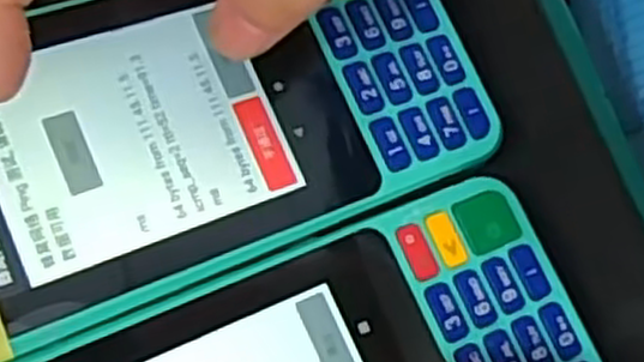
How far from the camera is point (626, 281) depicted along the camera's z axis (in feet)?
0.826

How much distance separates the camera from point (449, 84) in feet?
0.772

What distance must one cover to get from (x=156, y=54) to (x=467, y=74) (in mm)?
79

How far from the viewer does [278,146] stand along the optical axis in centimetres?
22.0

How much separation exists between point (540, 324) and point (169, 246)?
0.299ft

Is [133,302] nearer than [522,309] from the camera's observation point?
Yes

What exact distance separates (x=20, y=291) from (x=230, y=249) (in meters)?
0.045

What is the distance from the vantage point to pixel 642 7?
0.329 meters

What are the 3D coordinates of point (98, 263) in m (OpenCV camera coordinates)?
(-0.048, 0.018, 0.201)

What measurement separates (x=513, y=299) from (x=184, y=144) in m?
0.088

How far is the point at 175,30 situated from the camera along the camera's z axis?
0.730ft

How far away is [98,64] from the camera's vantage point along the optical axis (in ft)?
0.704

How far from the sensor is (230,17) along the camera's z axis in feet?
0.664

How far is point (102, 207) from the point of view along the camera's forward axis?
205mm

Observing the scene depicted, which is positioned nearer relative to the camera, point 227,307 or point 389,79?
point 227,307

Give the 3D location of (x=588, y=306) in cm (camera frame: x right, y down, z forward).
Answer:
(7.2, 3.4, 24.5)

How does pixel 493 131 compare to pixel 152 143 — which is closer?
pixel 152 143

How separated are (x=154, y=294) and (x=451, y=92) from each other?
0.091 meters

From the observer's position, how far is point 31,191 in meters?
0.202

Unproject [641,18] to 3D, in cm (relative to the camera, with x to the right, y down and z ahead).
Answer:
(11.7, -6.0, 32.9)

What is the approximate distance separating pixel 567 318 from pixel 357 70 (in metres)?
0.081
